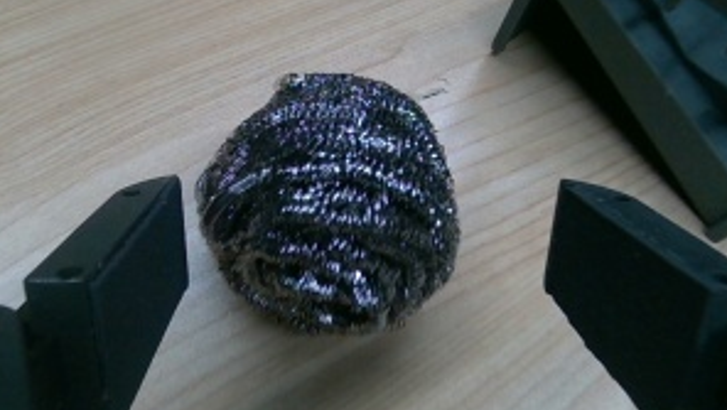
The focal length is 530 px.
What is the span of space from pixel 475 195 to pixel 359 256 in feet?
0.23

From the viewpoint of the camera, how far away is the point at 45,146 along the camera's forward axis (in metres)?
0.15

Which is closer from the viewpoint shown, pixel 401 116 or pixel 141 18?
pixel 401 116

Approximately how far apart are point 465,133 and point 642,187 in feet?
0.19

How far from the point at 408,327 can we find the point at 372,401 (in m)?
0.02

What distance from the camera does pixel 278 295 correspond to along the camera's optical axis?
0.11m

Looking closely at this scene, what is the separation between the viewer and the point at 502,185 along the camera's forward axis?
168 millimetres

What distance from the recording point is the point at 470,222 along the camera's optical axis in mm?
161

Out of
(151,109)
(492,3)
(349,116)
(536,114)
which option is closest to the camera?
(349,116)

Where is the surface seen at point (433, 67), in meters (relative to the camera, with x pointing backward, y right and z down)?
(-0.185, 0.024, -0.048)

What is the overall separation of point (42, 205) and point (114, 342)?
93 mm

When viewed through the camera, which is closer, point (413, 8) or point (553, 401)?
point (553, 401)

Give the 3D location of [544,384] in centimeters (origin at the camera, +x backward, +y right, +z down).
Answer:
(-14.4, 4.6, 4.6)

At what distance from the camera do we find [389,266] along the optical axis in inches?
4.24

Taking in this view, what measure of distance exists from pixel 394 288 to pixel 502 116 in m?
0.09

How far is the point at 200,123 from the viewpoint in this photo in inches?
6.32

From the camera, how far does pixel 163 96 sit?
162 mm

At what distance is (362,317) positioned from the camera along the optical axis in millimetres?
110

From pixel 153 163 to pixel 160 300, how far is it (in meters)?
0.08

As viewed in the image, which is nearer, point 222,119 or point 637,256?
point 637,256

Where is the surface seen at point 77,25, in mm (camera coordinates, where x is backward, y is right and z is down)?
(-168, -97, -61)

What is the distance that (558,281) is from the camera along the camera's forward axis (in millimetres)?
100

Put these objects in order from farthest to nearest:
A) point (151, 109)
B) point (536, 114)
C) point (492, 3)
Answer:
point (492, 3) > point (536, 114) > point (151, 109)
